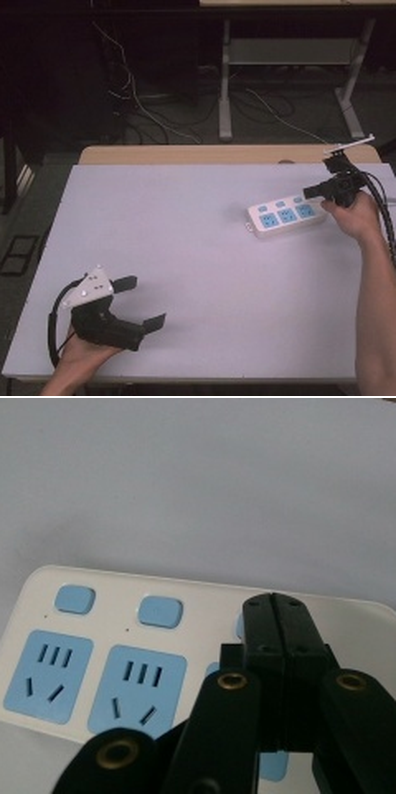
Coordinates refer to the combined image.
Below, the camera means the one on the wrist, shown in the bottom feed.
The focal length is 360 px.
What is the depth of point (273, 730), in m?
0.077
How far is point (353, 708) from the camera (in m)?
0.062
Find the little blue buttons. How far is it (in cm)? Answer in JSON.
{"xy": [160, 611], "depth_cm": 14.3}
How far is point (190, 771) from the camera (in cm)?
5.0
